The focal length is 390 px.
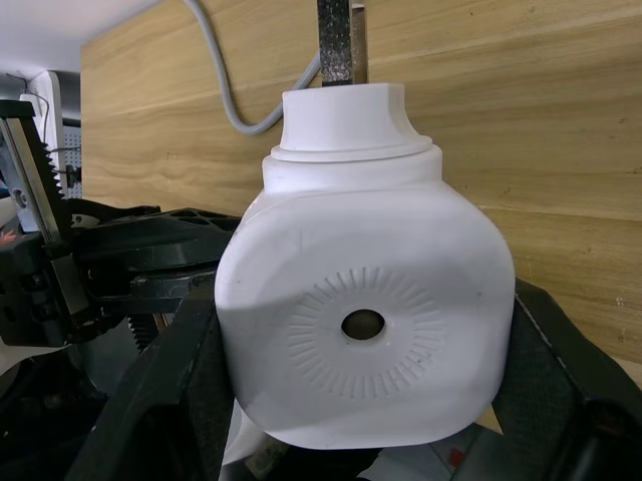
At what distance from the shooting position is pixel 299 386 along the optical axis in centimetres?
7.8

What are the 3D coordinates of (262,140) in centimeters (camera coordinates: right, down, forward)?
(-4.9, -8.0, 32.3)

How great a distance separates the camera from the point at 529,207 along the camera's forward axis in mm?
202

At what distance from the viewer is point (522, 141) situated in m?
0.203

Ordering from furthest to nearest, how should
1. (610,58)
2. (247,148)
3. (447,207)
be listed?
(247,148) > (610,58) > (447,207)

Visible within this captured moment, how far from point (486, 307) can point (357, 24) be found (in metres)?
0.060

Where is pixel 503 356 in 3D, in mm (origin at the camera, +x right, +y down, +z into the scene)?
(36, 23, 77)

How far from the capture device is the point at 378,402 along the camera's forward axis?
7.9 centimetres

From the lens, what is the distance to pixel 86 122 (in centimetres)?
58.3

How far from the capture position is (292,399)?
0.260ft

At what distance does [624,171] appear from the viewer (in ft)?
0.577

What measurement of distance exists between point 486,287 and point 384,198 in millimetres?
24

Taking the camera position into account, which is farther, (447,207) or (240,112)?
(240,112)

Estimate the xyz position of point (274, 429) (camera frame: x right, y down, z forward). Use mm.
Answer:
(-10, 40, 82)

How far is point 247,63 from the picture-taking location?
331 millimetres

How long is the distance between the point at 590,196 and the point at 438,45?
119 mm

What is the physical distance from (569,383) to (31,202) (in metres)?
0.146

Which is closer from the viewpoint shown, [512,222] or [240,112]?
[512,222]

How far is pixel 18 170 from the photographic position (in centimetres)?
11.9

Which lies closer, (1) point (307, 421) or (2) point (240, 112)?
(1) point (307, 421)

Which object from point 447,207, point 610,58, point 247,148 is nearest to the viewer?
point 447,207

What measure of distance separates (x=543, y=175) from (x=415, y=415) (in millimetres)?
164

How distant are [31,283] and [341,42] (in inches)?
4.74
